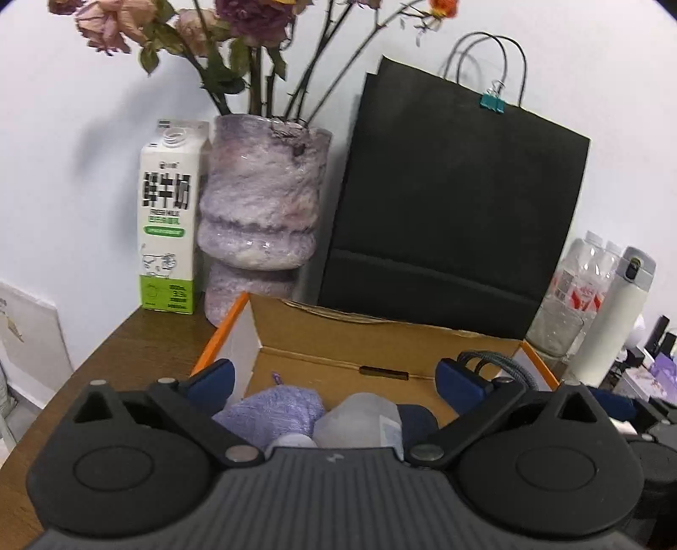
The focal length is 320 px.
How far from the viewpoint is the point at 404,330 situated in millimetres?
326

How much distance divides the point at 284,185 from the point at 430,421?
25.1 cm

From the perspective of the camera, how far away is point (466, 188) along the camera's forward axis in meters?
0.290

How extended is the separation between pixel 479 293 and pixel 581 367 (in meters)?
0.226

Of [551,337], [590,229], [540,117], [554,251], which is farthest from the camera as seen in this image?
[590,229]

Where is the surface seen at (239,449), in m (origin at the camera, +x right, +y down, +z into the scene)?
(-0.021, 0.036, 0.060)

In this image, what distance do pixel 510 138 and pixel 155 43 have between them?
1.163 feet

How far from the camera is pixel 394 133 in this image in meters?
0.273

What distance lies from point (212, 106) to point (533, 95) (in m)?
0.450

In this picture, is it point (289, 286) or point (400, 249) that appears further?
point (289, 286)

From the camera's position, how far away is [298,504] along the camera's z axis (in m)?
0.045

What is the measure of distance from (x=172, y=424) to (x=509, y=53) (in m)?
0.513

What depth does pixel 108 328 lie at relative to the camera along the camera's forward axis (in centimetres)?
51.0

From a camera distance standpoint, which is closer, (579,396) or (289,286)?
(579,396)

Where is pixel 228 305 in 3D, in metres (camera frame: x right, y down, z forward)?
(-0.121, 0.025, 0.341)

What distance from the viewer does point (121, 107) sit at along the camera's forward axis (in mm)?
351

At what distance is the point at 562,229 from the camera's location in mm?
280

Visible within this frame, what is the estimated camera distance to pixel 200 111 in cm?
36.0

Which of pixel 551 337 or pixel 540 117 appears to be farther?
pixel 551 337

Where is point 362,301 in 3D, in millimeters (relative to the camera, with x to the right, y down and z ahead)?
(28, 19, 330)

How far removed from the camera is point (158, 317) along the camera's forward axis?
352 millimetres

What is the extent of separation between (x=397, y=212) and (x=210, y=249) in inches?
7.49

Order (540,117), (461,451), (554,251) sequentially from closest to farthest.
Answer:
(461,451) → (540,117) → (554,251)
